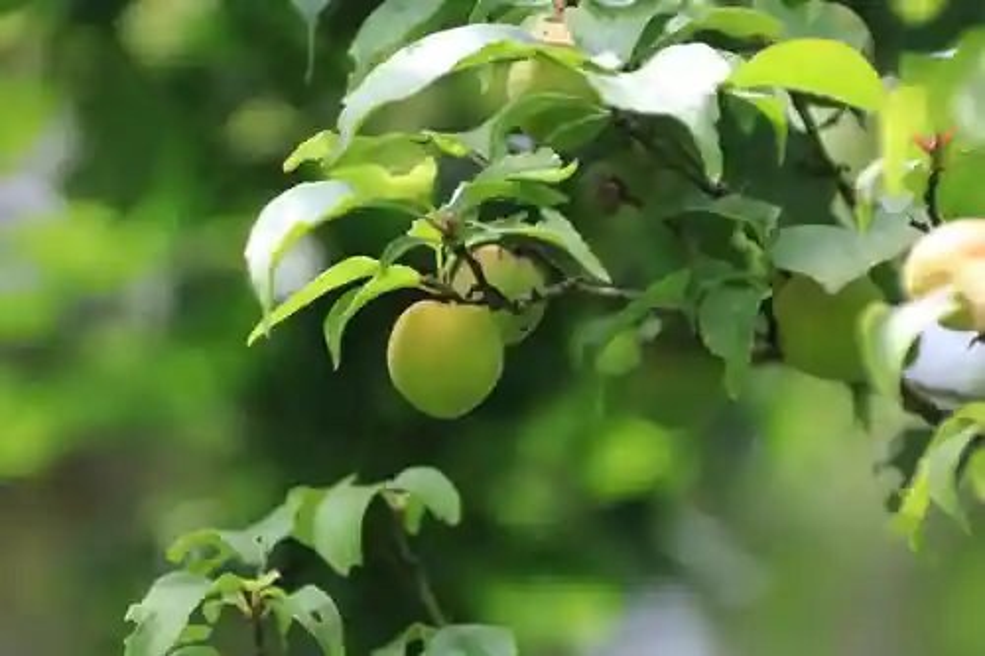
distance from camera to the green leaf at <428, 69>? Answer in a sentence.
Seen from the camera, the green leaf at <428, 69> lies at a depth of 545 millimeters.
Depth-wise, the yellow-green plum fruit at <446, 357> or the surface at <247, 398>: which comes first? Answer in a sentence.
Of the surface at <247, 398> and the yellow-green plum fruit at <446, 357>, the one nearer the lens is the yellow-green plum fruit at <446, 357>.
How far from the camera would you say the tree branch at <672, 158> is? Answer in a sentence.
The distance between the lens and the tree branch at <672, 158> is 702 millimeters.
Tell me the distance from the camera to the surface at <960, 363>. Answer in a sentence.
Measured from the camera, the surface at <960, 363> is 726 millimeters away.
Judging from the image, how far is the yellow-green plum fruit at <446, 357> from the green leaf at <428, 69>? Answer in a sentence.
The yellow-green plum fruit at <446, 357> and the green leaf at <428, 69> sit about 129 millimeters from each other.
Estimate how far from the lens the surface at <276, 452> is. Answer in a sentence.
From the lens, the surface at <276, 452> is about 1008 millimeters away.
